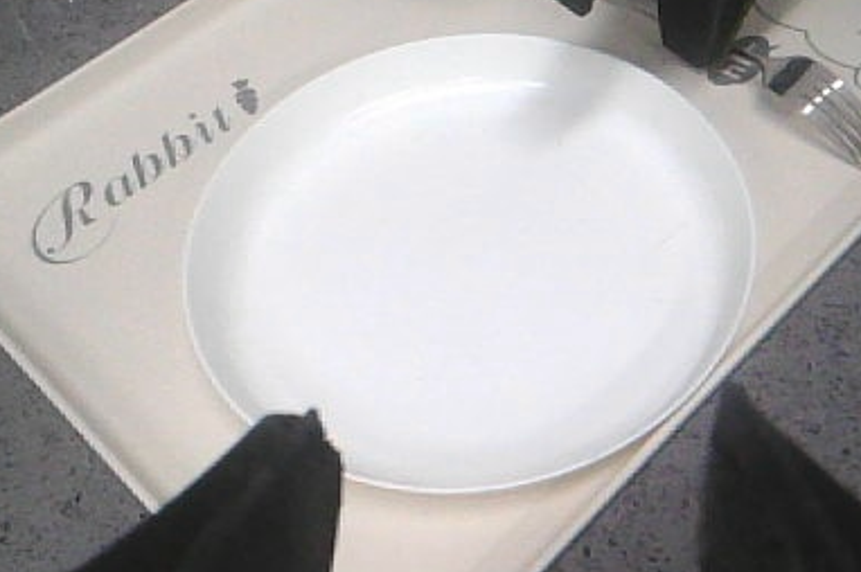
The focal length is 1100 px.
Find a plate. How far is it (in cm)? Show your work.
Position in the image: (476, 251)
Opposite edges: (185, 263), (753, 263)
Span in pixels = 753 − 185 = 568 px
True span ≈ 18.2 cm
Distance = focal length × true span ÷ span in pixels = 1100 × 18.2 ÷ 568 = 35.2 cm
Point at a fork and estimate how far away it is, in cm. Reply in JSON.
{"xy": [805, 88], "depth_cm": 40.3}
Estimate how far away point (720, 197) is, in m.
0.367
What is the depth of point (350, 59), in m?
0.438
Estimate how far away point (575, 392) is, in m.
0.337
